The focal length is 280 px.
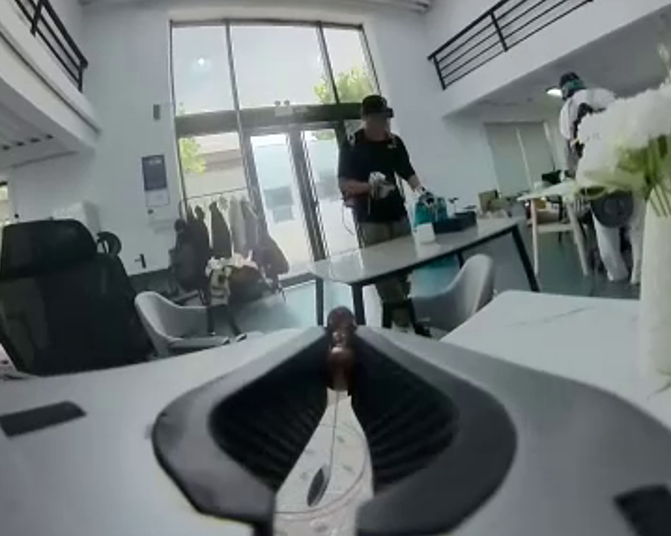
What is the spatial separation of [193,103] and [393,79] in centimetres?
322.3

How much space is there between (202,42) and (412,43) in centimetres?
367.3

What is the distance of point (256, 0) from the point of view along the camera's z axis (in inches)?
117.43

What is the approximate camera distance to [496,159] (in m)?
4.802

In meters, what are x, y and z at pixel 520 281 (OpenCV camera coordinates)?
(1.625, 0.182, 2.282)

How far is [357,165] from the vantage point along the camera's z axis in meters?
1.779

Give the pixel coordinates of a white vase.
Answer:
(668, 271)

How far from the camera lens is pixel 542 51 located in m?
2.381

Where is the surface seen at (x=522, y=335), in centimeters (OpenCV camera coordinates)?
(27.0, 11.0, 38.0)

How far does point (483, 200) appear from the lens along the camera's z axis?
4.578 meters

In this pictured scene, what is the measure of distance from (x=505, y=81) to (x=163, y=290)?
5.355 m

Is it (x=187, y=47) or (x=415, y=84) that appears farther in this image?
(x=415, y=84)

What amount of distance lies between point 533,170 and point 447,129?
2.616 m

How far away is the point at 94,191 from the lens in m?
2.720

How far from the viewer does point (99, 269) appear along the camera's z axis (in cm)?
84.0

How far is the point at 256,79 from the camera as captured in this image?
352.5 centimetres

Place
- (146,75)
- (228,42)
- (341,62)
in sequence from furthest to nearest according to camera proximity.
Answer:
1. (341,62)
2. (228,42)
3. (146,75)

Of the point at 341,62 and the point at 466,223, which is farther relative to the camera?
the point at 341,62
